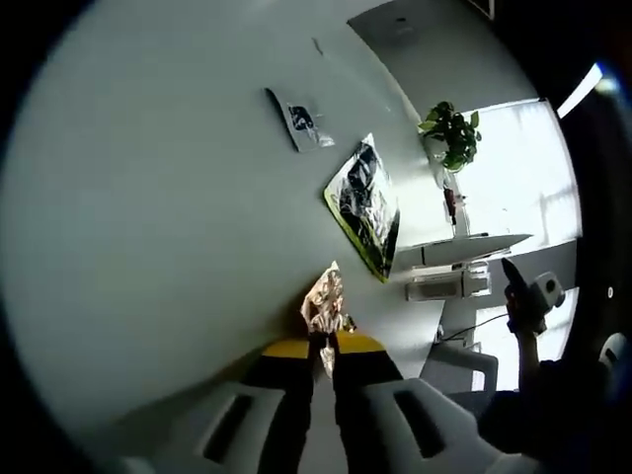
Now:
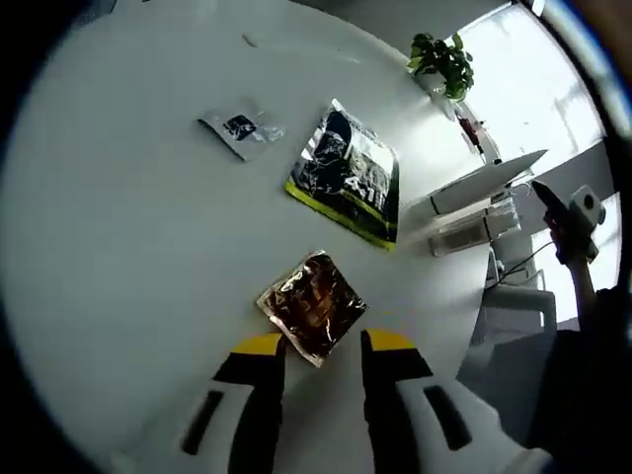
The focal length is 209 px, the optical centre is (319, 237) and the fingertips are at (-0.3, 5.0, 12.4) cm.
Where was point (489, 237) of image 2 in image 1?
[462, 294]
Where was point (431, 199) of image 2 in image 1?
[420, 250]
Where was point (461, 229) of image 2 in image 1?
[437, 282]
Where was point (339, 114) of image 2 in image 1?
[370, 148]
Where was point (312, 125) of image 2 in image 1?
[351, 148]
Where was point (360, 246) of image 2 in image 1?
[364, 272]
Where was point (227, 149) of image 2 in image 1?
[286, 132]
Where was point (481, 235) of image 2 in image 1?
[456, 291]
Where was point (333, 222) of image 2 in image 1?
[350, 243]
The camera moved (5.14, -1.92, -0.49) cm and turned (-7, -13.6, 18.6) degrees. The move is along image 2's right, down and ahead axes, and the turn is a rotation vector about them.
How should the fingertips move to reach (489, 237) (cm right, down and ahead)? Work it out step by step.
In image 1: (462, 294)
Lens distortion: large, but it mostly cancels out here
Corrected for the turn = (462, 294) rotated by (7, 13.6, -18.6) degrees = (557, 210)
Shift in x = 557 − 489 = 68 px
Pixels from centre = 557 − 319 = 238 px
Depth = (focal length × move right − pixels from centre × move ahead) ÷ shift = (209 × 5.14 − 238 × (-0.49)) ÷ 68 = (1074.26 − (-116.62)) ÷ 68 = 1190.88 ÷ 68 = 17.5 cm
Right of the camera ≈ 18.8 cm
Down from the camera ≈ 0.0 cm
From the fingertips = (right, down, depth) − fingertips = (18.8, 0.0, 17.5) − (-0.3, 5.0, 12.4) = (19.1, -5.0, 5.1) cm
If I closed now, would that point be between the fingertips? no
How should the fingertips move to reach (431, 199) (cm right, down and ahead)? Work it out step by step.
In image 1: (420, 250)
Lens distortion: large, but it mostly cancels out here
Corrected for the turn = (420, 250) rotated by (7, 13.6, -18.6) degrees = (485, 177)
Shift in x = 485 − 431 = 54 px
Pixels from centre = 485 − 319 = 166 px
Depth = (focal length × move right − pixels from centre × move ahead) ÷ shift = (209 × 5.14 − 166 × (-0.49)) ÷ 54 = (1074.26 − (-81.34)) ÷ 54 = 1155.6 ÷ 54 = 21.4 cm
Right of the camera ≈ 12.9 cm
Down from the camera ≈ -4.3 cm
From the fingertips = (right, down, depth) − fingertips = (12.9, -4.3, 21.4) − (-0.3, 5.0, 12.4) = (13.2, -9.3, 9.0) cm
If I closed now, would that point be between the fingertips? no
